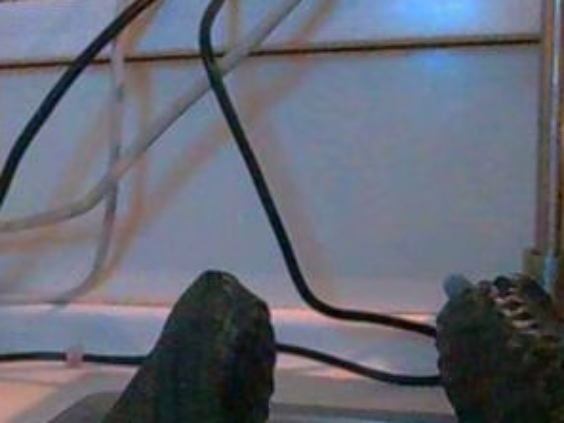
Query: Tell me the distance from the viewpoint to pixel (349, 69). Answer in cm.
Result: 45.8 centimetres
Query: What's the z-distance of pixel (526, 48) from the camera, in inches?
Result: 16.8 inches
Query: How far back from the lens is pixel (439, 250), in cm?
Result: 46.2 centimetres
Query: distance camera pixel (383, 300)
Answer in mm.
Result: 478 millimetres
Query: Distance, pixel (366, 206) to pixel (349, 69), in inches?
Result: 3.2 inches
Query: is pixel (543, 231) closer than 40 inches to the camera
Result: yes
